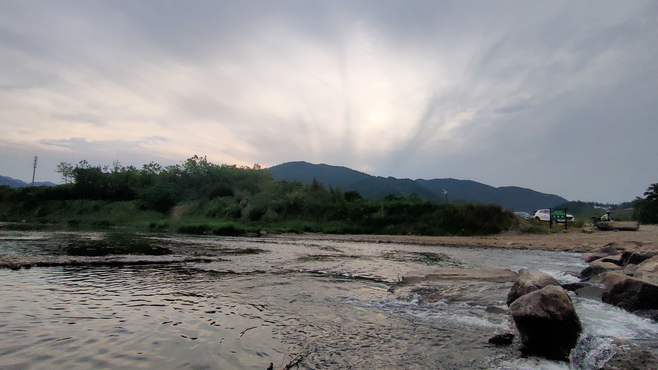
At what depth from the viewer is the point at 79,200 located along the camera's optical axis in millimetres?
53783

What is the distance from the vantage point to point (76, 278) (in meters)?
8.53

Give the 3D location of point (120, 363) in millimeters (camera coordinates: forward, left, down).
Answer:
(3842, 2456, 2114)

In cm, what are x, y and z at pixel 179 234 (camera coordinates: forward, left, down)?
(3100, 1421, 480)

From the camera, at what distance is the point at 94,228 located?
113 ft

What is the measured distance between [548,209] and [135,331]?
4661cm

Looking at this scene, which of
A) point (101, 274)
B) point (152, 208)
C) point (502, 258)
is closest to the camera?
point (101, 274)

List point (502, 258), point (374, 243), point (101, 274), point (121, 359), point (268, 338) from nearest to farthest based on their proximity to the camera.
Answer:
point (121, 359) < point (268, 338) < point (101, 274) < point (502, 258) < point (374, 243)

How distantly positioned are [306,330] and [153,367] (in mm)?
2237

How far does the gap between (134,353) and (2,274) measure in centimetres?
749

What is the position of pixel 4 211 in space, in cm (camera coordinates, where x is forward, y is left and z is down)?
(5077, 4960, 418)

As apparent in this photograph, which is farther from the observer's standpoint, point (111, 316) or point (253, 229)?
point (253, 229)

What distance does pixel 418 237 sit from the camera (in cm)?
2949

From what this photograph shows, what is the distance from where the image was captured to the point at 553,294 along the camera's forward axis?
445 cm

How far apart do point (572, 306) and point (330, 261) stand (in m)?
10.3

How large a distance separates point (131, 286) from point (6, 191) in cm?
6897

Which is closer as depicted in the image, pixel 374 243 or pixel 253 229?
pixel 374 243

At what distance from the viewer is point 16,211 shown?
167 feet

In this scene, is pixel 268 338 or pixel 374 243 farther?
pixel 374 243

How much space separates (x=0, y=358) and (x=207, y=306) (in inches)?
115

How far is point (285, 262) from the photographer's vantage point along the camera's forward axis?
1344 cm

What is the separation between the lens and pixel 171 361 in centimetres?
392

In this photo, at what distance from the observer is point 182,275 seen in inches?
380
